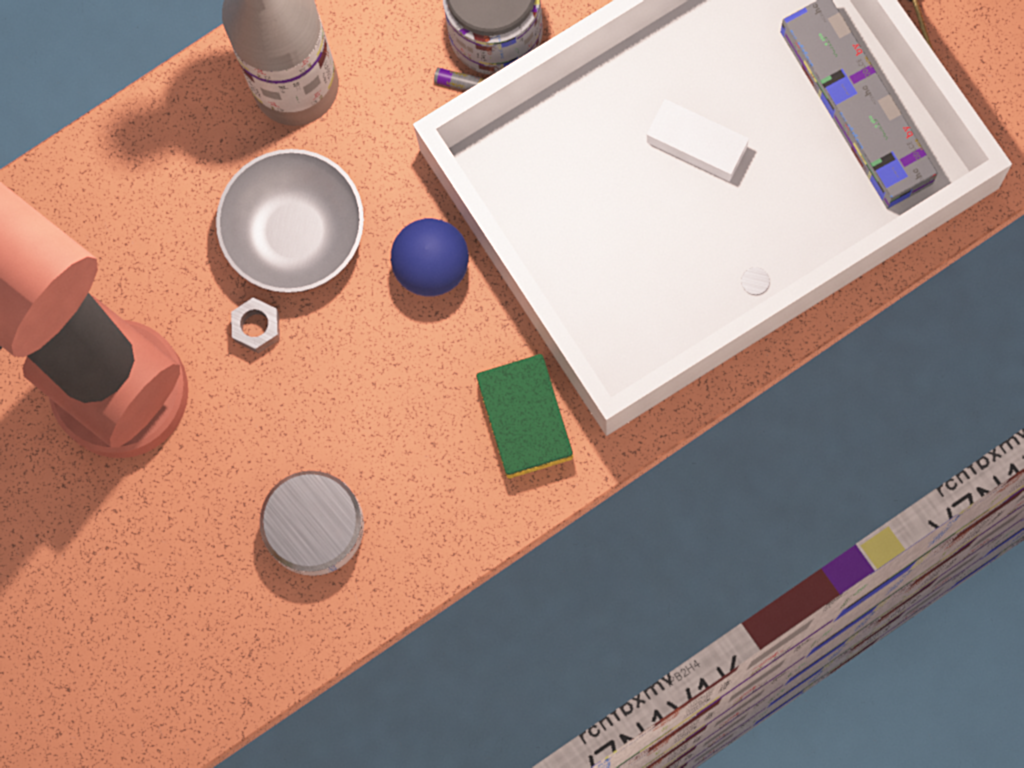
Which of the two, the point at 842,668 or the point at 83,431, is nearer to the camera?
the point at 83,431

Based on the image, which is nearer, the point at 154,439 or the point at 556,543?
the point at 154,439

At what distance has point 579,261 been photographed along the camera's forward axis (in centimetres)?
224.5

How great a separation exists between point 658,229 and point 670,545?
81.9 centimetres

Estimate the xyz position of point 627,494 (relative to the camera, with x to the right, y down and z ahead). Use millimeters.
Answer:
(133, 127, 3014)

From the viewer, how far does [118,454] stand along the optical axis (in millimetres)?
2207

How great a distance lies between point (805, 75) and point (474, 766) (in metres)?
1.026

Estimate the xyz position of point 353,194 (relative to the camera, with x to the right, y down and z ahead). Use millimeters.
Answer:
(-135, -162, 2233)

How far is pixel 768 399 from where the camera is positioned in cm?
303.1

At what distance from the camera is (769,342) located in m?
2.228

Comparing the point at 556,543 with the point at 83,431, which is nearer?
the point at 83,431

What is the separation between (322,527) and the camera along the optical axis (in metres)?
2.175

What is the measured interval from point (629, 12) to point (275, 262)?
0.371 metres

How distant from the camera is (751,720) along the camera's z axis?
2671mm

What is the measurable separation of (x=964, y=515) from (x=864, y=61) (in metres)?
0.674

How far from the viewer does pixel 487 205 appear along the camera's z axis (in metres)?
2.258

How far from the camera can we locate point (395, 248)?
86.70 inches

